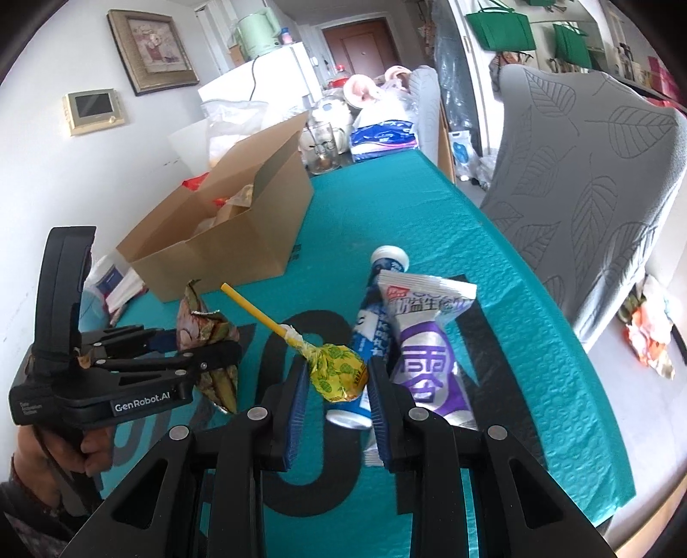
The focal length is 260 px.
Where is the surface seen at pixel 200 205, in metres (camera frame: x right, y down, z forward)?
(-0.277, -0.177, 0.463)

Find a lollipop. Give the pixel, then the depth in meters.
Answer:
(337, 370), 0.106 meters

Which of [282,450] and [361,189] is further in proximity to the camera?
[361,189]

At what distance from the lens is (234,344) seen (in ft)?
0.59

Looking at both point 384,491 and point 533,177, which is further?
point 533,177

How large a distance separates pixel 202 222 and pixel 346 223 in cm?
28.2

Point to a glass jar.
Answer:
[322, 147]

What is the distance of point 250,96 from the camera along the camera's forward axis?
0.84 meters

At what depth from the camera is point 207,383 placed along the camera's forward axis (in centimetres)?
16.9

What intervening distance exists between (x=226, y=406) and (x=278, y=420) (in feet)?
0.43

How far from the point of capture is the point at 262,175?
24.6 centimetres

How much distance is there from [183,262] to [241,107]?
48.3cm

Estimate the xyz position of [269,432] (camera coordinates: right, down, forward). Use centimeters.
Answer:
(-2.1, 4.3, 7.1)

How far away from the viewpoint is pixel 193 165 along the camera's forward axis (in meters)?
0.67

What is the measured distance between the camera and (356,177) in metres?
0.44

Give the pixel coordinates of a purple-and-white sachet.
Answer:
[430, 344]

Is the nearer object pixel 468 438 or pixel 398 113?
pixel 468 438

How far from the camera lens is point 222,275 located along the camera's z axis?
29.8cm

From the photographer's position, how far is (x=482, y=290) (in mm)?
191

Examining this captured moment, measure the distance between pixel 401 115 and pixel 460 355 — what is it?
0.52 metres
